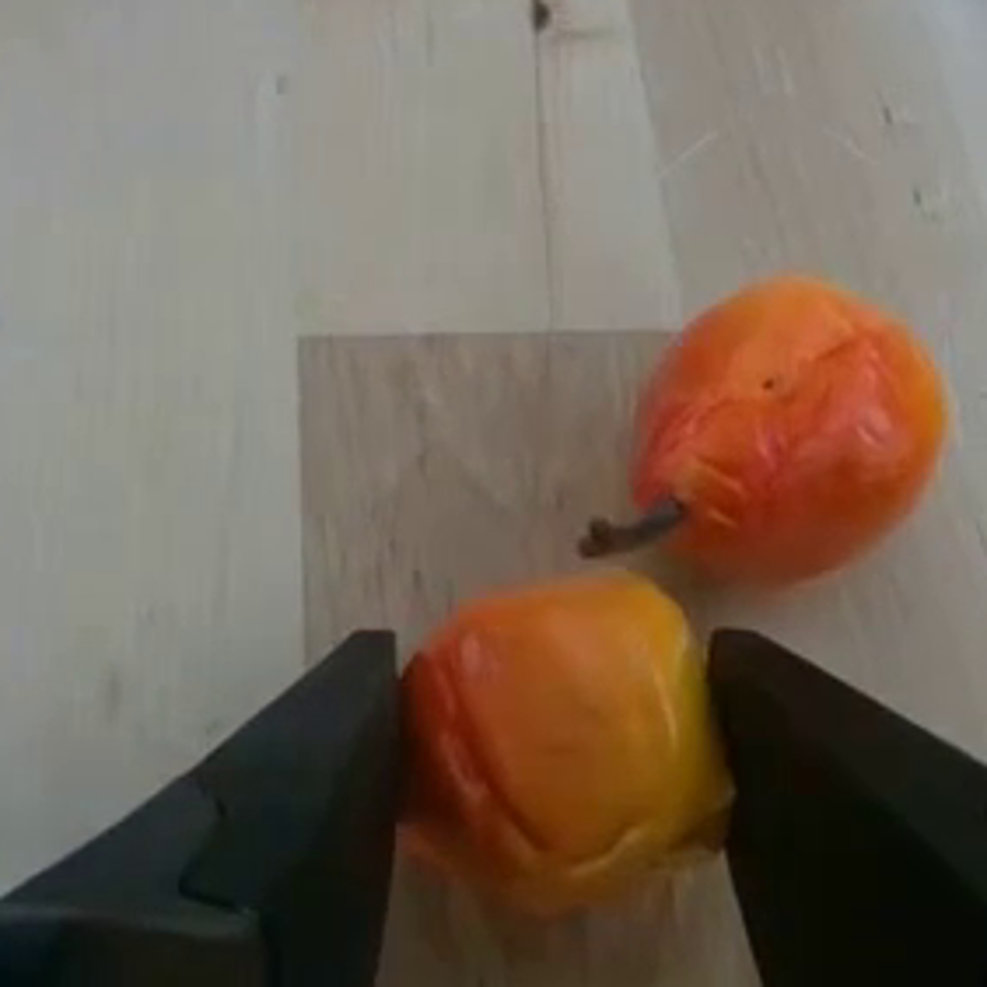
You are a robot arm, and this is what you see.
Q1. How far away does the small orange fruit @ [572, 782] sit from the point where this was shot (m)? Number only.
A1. 0.089

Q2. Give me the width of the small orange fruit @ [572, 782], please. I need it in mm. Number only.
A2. 25

